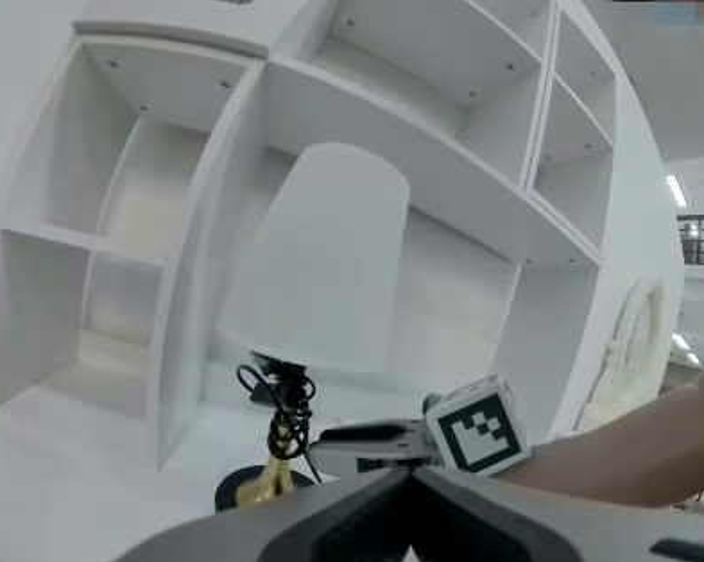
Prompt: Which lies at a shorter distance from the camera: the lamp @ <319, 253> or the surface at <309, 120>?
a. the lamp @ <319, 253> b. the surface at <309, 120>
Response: a.

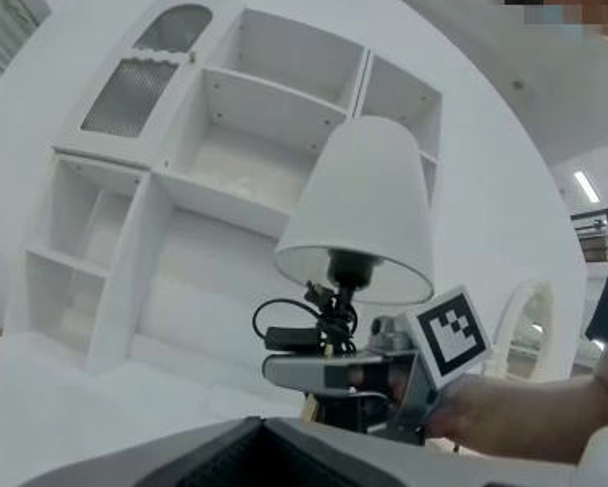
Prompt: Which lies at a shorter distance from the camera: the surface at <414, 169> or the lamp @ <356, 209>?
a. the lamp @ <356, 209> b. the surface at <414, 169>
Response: a.

